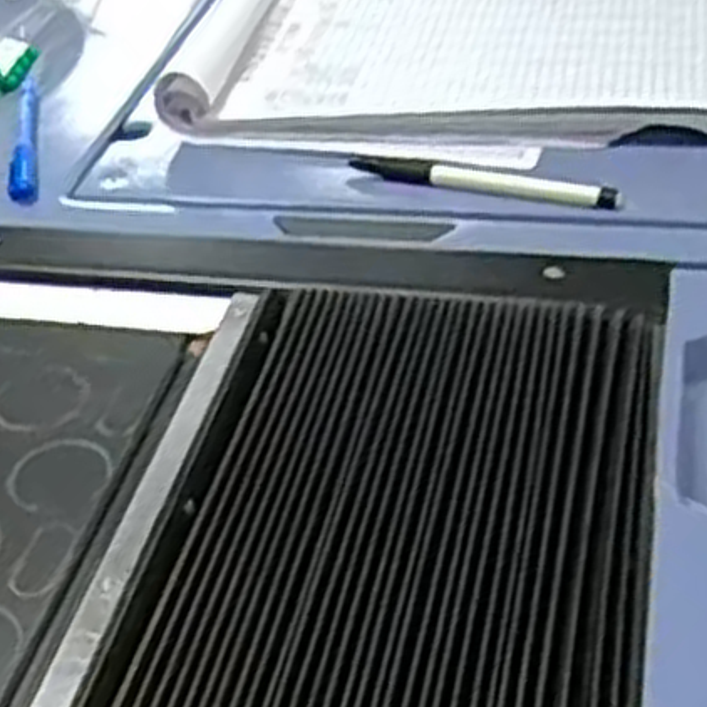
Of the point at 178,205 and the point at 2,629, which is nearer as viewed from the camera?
the point at 2,629

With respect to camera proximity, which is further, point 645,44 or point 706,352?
point 645,44

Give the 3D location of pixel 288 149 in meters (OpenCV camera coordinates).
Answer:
(-0.036, -0.107, 0.652)

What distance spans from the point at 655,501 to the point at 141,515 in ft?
0.62

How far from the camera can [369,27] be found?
734 millimetres

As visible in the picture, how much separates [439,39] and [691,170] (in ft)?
0.61

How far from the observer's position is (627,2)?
745 mm

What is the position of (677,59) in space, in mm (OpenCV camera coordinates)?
(174, -155, 678)

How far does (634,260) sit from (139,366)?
229mm

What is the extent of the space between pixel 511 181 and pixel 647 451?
19.5cm

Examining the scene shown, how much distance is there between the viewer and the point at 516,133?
2.103ft

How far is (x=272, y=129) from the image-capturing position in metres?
0.66

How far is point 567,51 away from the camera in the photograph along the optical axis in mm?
698

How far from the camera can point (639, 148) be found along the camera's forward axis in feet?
2.02

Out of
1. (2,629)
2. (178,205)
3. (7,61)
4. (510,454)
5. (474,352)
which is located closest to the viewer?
(2,629)

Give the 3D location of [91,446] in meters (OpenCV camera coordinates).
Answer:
(-0.107, 0.038, 0.472)

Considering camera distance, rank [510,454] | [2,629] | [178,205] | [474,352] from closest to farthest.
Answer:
1. [2,629]
2. [510,454]
3. [474,352]
4. [178,205]

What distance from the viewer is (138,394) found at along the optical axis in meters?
0.50

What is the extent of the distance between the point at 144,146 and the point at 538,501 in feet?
1.12

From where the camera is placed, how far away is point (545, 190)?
0.60 m

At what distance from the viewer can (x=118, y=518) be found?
1.414 feet

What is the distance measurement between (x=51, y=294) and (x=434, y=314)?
183 mm

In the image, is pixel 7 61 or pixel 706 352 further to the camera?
pixel 7 61
